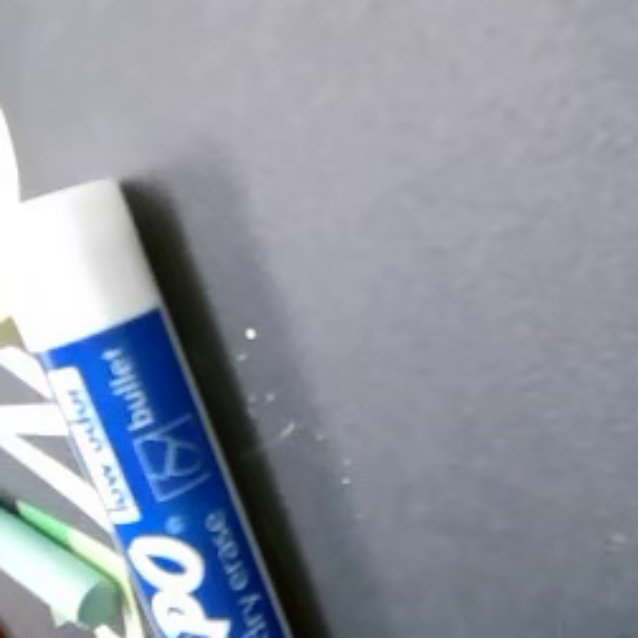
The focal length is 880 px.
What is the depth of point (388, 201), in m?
0.089
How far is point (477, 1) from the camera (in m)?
0.074
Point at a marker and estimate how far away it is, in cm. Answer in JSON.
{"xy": [165, 502], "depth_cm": 11.4}
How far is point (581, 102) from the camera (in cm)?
7.2
